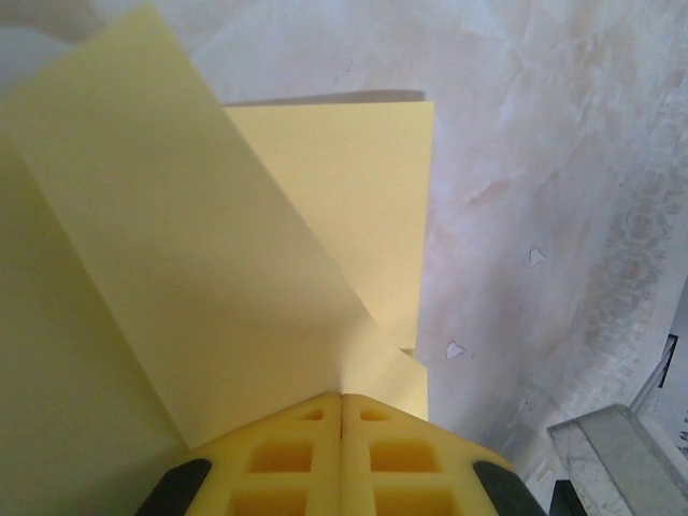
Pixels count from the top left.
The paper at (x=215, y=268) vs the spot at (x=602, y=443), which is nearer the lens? paper at (x=215, y=268)
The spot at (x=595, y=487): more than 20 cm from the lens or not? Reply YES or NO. NO.
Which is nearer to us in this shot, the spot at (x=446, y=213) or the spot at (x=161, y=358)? spot at (x=161, y=358)
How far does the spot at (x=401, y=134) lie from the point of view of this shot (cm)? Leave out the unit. 8.4
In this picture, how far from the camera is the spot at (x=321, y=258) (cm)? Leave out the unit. 8.0
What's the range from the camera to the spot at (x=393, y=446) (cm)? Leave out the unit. 7.3
